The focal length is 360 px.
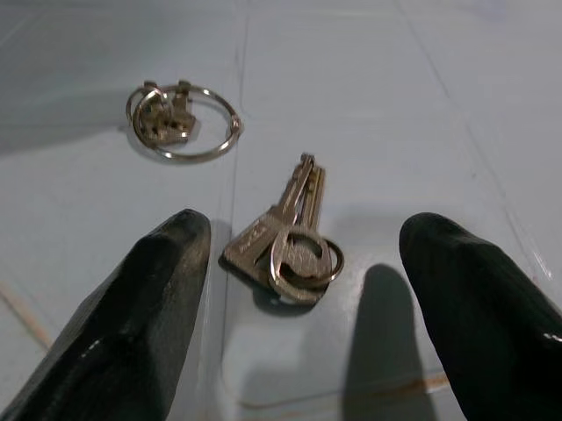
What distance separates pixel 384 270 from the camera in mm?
113

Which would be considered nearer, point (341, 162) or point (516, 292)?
point (516, 292)

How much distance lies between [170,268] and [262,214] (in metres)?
0.056

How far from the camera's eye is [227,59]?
0.605 ft

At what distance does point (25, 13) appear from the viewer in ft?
0.633

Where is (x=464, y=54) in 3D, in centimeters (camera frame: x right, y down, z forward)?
(11.4, -9.5, 21.8)

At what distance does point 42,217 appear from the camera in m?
0.114

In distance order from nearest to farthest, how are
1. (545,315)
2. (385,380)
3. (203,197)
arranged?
(545,315) → (385,380) → (203,197)

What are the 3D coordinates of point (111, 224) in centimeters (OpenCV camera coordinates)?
(-5.4, 0.5, 11.5)

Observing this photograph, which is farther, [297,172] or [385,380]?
[297,172]

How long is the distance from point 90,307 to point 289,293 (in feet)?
0.174

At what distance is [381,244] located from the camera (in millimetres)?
119

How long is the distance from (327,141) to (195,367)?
10.0 centimetres

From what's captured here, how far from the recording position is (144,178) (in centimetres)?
12.8

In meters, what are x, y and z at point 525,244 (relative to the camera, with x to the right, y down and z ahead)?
(0.087, 0.013, 0.126)

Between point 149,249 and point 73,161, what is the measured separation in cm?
7.9

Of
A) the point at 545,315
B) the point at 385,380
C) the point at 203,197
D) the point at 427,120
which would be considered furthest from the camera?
the point at 427,120

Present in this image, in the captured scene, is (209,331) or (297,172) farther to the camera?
(297,172)

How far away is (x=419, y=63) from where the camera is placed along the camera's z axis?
0.204 metres

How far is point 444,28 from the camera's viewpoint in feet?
0.788

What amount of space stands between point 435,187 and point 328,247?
0.186 feet

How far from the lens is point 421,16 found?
0.249 metres

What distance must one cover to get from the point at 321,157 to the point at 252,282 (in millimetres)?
62
